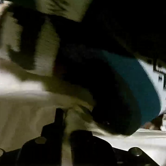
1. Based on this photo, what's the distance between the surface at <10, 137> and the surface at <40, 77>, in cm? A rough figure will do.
8 cm
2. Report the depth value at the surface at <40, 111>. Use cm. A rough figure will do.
15 cm
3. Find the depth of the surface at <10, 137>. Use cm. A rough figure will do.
14 cm
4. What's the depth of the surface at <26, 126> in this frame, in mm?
145 mm
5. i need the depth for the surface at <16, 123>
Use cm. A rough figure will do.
15 cm
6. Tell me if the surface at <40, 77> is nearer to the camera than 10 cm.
Nope
